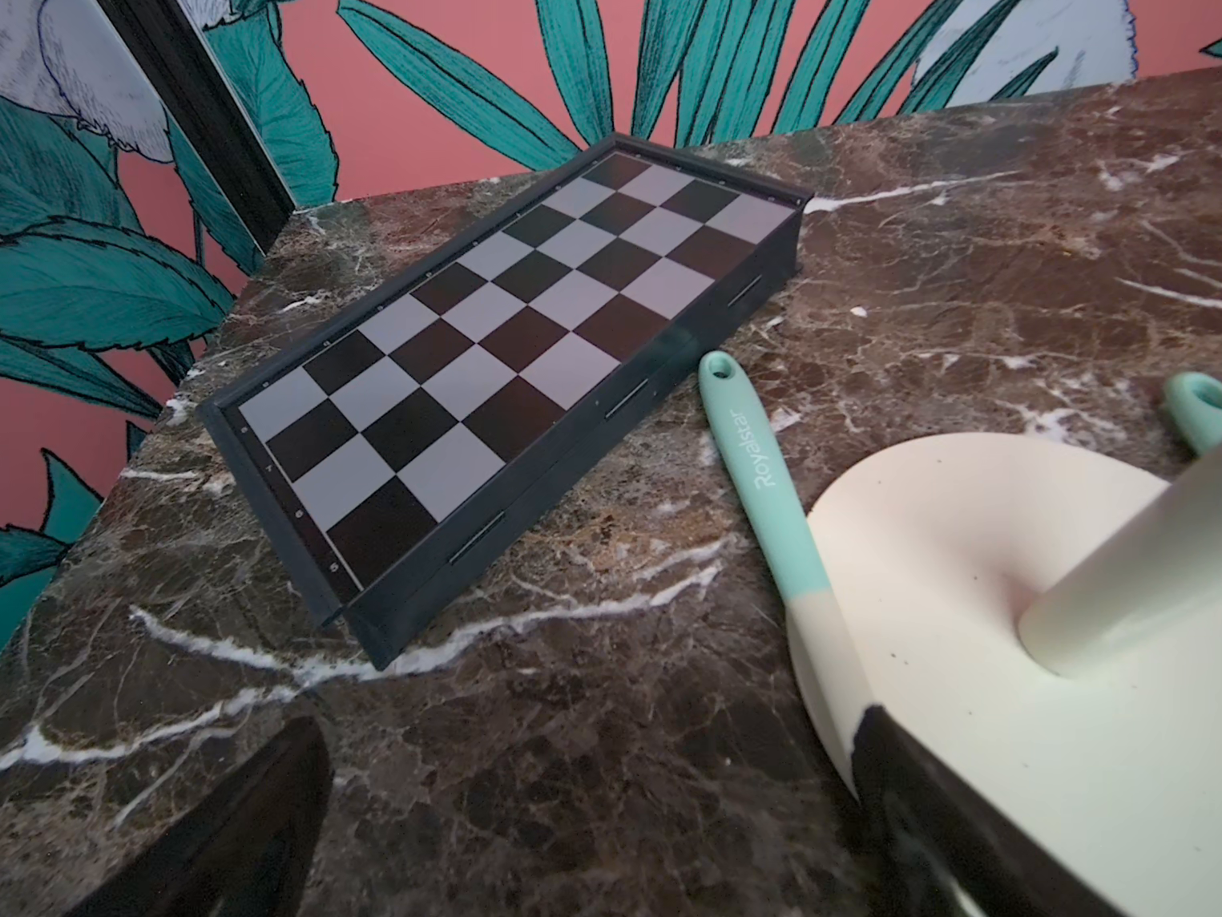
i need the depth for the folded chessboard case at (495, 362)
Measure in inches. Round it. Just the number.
8
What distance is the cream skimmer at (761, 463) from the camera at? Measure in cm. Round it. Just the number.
19
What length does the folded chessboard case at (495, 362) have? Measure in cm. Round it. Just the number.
25
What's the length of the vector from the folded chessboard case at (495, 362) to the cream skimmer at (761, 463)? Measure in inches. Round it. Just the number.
4
